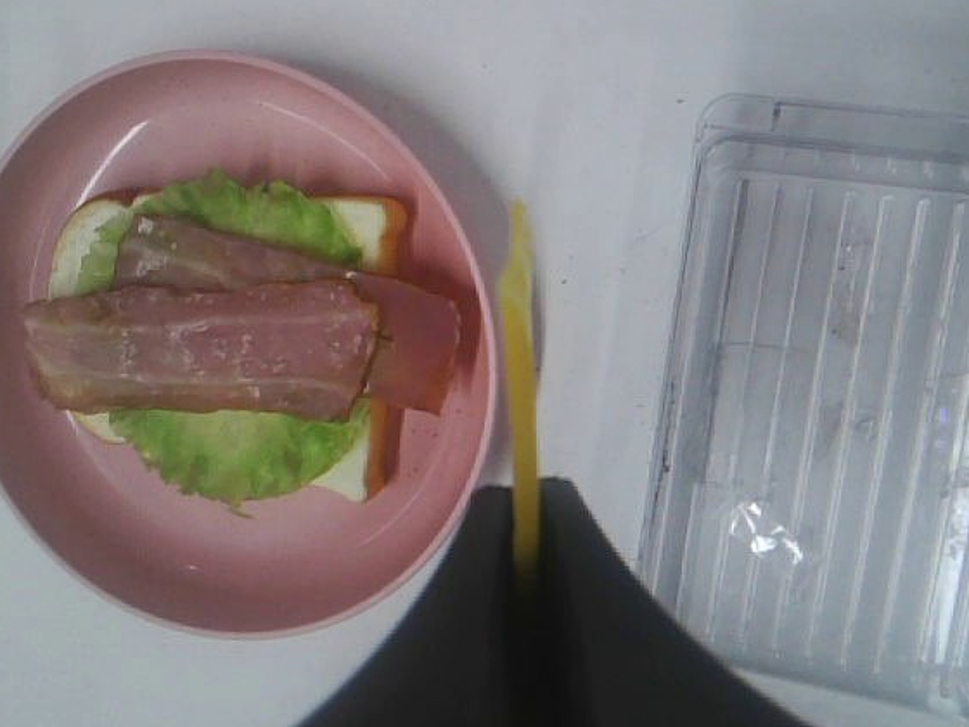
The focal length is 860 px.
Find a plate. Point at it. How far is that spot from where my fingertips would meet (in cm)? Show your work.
Where the fingertips would meet: at (510, 545), depth ≈ 12.0 cm
Plate: at (149, 123), depth ≈ 32.1 cm
Forward = object depth - fingertip depth = 32.1 - 12.0 = 20.1 cm
Right of the fingertips ≈ -13.2 cm
Down from the fingertips ≈ -10.4 cm
Straight-line distance = √(forward² + right² + down²) = √(20.1² + (-13.2)² + (-10.4)²) = 26.2 cm
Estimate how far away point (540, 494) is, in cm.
11.3
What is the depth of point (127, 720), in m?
0.368
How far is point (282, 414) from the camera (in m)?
0.296
